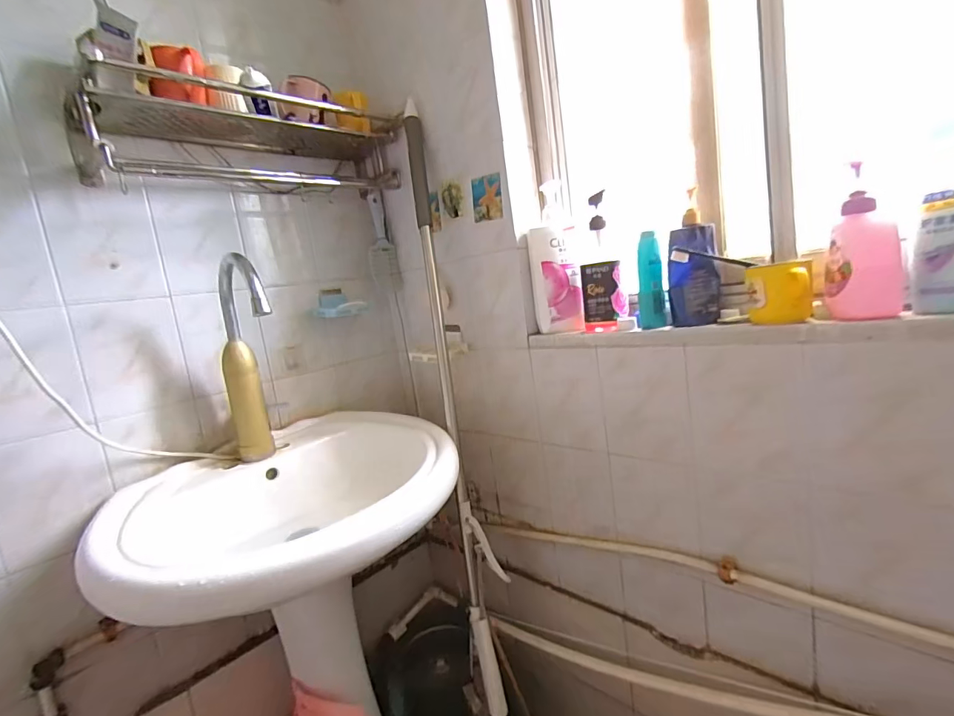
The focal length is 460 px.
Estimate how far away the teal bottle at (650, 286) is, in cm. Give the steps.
Edge pixels: (650, 230), (653, 329)
True size ≈ 16.5 cm
Apparent size = √((653 − 650)² + (329 − 230)²) = 99 px
Distance = focal length × true size ÷ apparent size = 460 × 16.5 ÷ 99 = 76.7 cm
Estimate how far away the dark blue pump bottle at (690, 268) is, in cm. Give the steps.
Edge pixels: (690, 207), (696, 326)
True size ≈ 19.5 cm
Apparent size = √((696 − 690)² + (326 − 207)²) = 119 px
Distance = focal length × true size ÷ apparent size = 460 × 19.5 ÷ 119 = 75.4 cm
